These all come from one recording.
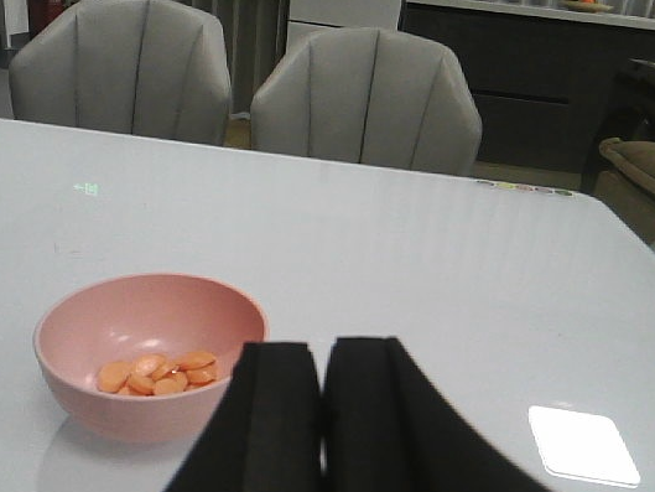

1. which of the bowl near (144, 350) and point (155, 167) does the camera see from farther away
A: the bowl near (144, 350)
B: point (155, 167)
B: point (155, 167)
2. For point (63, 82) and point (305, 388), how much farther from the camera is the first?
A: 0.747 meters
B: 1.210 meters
B: 1.210 meters
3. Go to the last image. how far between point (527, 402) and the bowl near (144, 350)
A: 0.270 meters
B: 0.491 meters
A: 0.270 meters
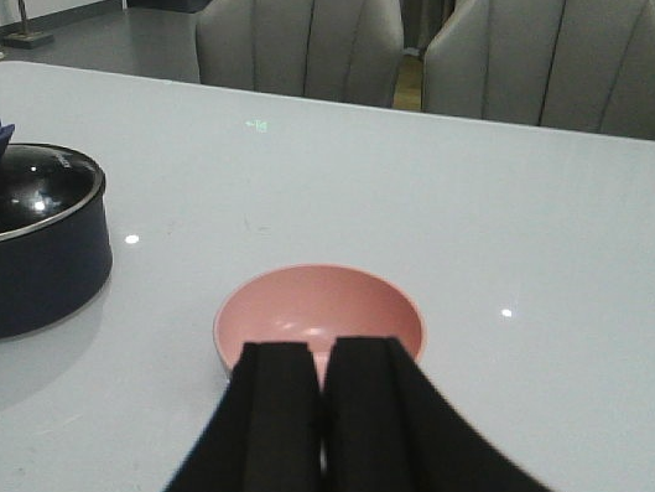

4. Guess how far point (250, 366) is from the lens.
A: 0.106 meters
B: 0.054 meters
A: 0.106 meters
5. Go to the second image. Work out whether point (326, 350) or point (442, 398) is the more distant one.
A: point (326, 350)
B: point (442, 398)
A: point (326, 350)
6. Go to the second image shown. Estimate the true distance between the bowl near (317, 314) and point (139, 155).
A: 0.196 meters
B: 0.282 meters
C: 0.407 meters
C: 0.407 meters
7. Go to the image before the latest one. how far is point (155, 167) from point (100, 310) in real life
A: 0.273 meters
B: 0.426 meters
B: 0.426 meters
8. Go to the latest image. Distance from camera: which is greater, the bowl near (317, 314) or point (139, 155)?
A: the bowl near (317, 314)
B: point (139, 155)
B: point (139, 155)
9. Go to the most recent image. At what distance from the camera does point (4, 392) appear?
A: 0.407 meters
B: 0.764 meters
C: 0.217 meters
A: 0.407 meters
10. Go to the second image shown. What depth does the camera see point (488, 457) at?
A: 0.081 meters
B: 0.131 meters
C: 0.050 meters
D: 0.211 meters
A: 0.081 meters
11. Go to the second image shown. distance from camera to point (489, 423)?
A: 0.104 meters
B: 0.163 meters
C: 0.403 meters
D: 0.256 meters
C: 0.403 meters
